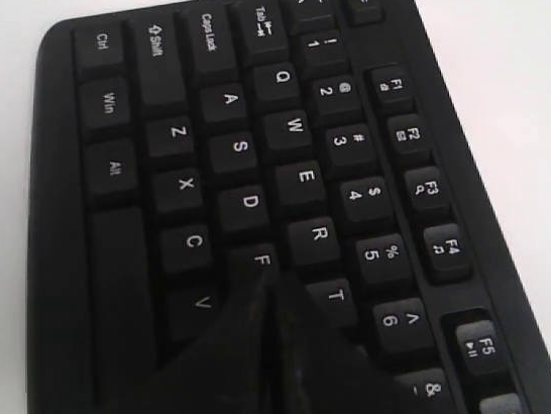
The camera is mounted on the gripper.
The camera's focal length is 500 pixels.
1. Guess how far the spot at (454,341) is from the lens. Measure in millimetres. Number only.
141
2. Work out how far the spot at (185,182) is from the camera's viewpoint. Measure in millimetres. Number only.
157
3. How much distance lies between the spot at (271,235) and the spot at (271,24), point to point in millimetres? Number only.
78
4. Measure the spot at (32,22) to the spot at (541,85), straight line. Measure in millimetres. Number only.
202
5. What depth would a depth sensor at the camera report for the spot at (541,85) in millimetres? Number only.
199
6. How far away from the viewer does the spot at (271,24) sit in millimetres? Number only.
177
